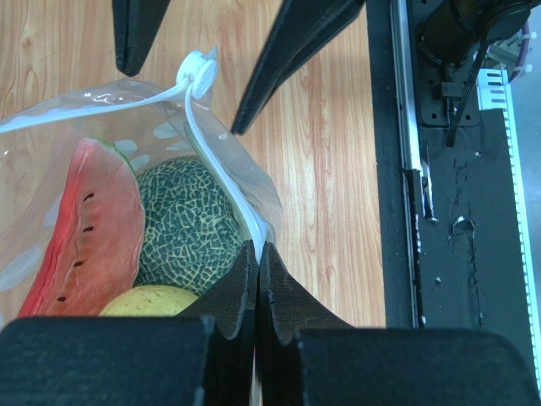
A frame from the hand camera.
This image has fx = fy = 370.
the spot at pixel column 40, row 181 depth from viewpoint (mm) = 352
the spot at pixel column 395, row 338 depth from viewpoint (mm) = 33
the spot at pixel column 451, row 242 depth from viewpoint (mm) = 395
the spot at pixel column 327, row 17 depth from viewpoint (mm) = 123
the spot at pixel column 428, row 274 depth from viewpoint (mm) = 388
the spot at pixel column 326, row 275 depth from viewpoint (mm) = 375
